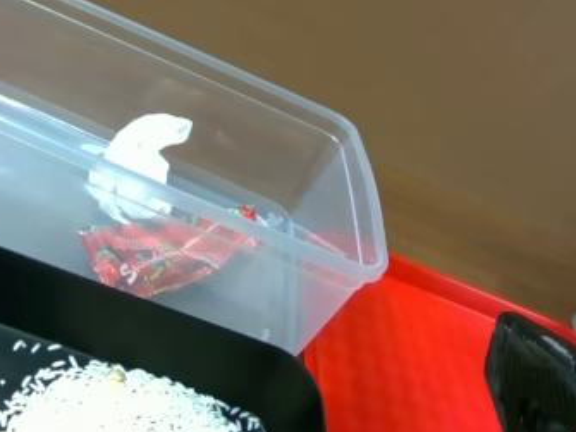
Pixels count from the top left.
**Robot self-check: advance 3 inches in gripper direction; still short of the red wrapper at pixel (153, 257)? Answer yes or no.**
Yes

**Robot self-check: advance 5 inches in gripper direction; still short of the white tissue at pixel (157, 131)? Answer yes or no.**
Yes

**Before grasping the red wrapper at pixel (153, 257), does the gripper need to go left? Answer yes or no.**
Yes

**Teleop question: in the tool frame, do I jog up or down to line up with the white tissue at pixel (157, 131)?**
Move the gripper down.

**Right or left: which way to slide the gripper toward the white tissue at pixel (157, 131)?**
Left, as far as I can tell.

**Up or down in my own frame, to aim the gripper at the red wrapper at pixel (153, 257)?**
The gripper should go down.

